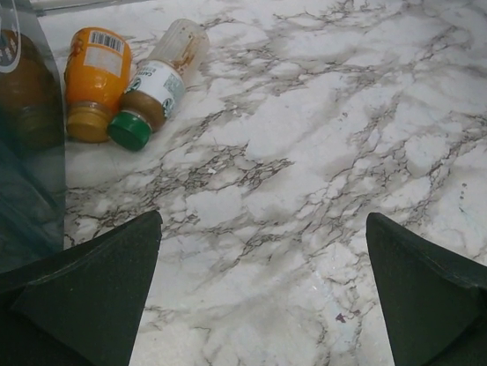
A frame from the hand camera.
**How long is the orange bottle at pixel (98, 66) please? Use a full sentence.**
Along its longest axis, the orange bottle at pixel (98, 66) measures 12.4 centimeters.

